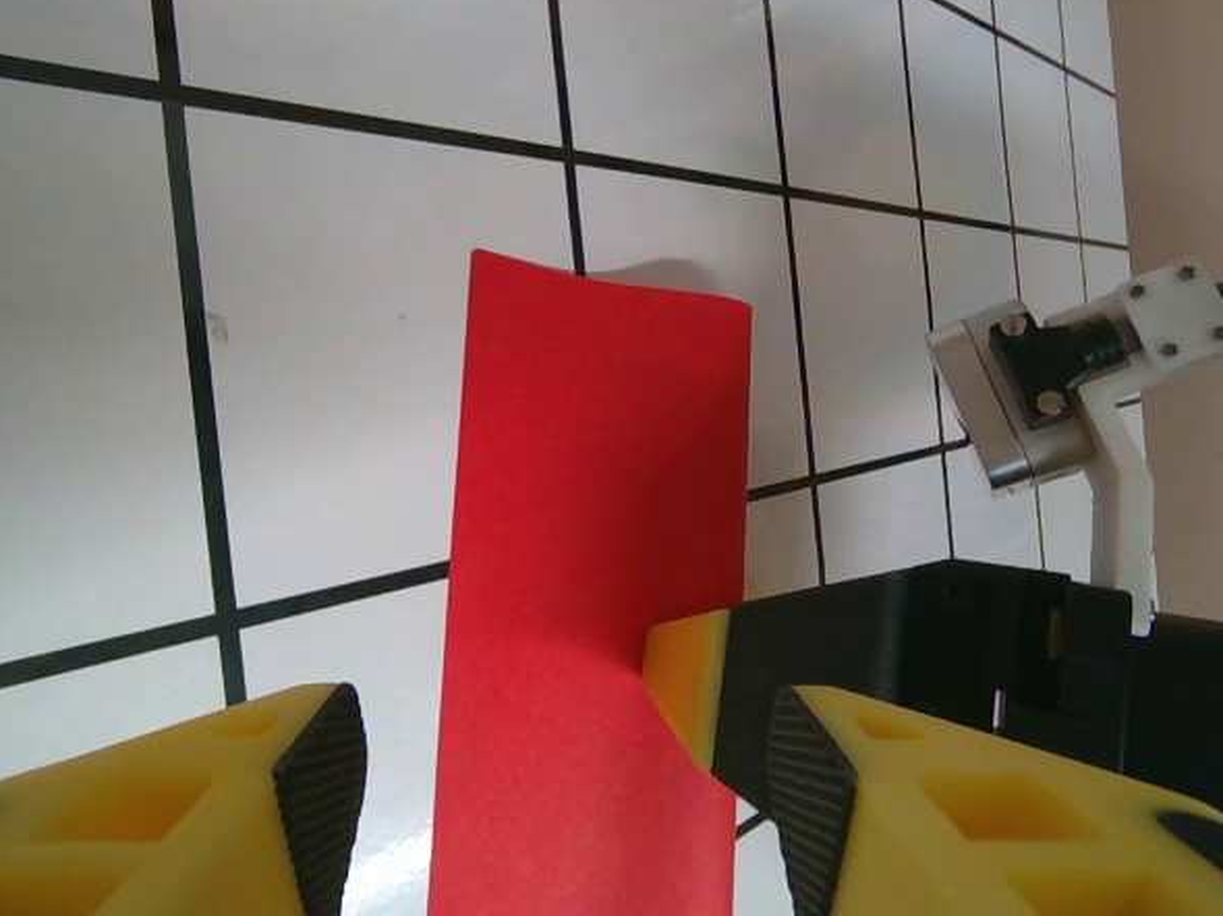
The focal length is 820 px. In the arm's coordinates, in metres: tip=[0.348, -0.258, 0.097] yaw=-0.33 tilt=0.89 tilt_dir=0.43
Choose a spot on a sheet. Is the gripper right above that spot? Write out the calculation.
Sheet: at (589, 546)
Where the gripper would land: (264, 634)
Offset right in the picture ~ 0.085 m
Offset up in the picture ~ 0.015 m
Picture right, in the arm's axes = (cos(yaw), sin(yaw)) = (cos(-0.33), sin(-0.33)) = (0.946, -0.324)
Picture up, in the arm's axes = (-sin(yaw), cos(yaw)) = (0.324, 0.946)
Move = offset right * picture right + offset up * picture up = 0.085 * (0.946, -0.324) + 0.015 * (0.324, 0.946) = (0.085, -0.013) m
Target = tip + move = (0.348, -0.258) + (0.085, -0.013) = (0.433, -0.271) m
Length of the move = sqrt(0.085**2 + (-0.013)**2) = 0.086 m
Lined up (within 0.02 m)? 0.086 >= 0.02, so no
